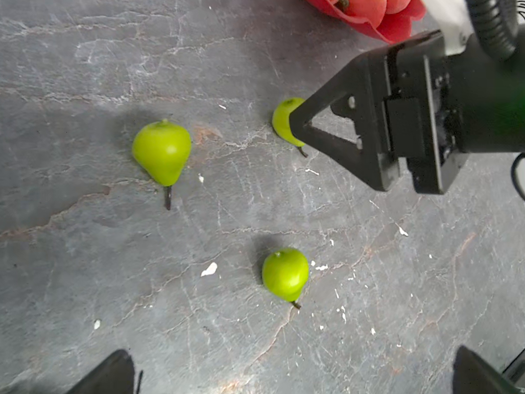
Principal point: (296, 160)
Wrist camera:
Query: Report the vector from the camera to the green pear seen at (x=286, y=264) as three numbers in inches, with axes x right, y down, z forward.
Result: -0.2, 2.3, 8.8
